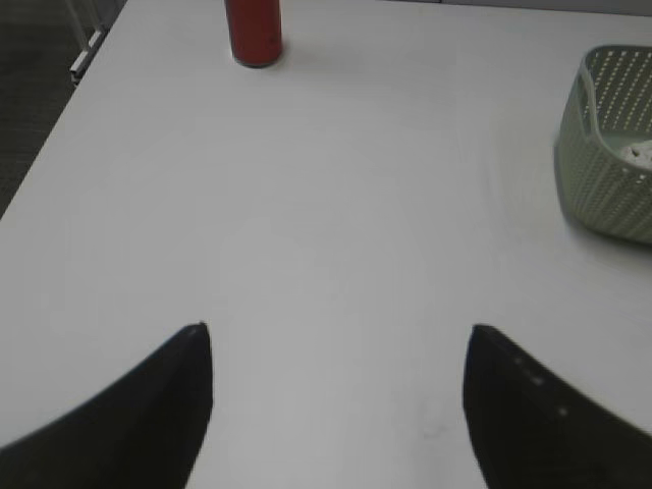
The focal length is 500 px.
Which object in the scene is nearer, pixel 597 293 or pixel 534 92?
pixel 597 293

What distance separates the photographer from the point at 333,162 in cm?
45.7

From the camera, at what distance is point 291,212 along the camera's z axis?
1.382ft

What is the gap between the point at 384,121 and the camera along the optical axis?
1.618 feet

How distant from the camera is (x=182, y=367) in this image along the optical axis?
98mm

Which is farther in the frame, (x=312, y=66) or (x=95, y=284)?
(x=312, y=66)

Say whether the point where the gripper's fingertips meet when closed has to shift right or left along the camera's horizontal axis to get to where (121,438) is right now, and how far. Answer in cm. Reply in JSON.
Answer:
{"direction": "left", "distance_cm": 3.2}

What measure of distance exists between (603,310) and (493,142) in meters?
0.19

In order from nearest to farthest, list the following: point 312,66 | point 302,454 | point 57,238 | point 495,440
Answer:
point 495,440, point 302,454, point 57,238, point 312,66

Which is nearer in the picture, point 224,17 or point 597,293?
point 597,293

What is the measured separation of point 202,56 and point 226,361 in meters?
0.34

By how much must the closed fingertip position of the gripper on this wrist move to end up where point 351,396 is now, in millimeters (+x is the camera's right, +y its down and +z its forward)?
(13, 80, 218)

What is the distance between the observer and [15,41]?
164.4cm

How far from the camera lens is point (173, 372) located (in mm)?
94

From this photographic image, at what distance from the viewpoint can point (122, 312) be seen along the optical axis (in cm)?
36.1

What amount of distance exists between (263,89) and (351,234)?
0.19 metres

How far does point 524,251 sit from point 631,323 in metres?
0.09

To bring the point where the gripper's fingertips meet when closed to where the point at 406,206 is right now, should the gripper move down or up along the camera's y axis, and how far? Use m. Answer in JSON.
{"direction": "up", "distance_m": 0.054}

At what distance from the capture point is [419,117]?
50.1cm

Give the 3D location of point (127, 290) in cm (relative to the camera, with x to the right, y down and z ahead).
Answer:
(-14.8, 4.4, 37.1)

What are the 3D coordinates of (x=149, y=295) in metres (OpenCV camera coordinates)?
(-0.132, 0.048, 0.370)

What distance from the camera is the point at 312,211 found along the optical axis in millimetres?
423

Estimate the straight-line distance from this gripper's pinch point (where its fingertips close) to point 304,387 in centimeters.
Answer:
23.1

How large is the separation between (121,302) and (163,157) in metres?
0.14

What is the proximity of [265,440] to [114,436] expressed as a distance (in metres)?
0.27

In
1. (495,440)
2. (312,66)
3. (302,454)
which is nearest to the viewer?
(495,440)

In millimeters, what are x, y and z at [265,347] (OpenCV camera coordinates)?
(-45, 83, 352)
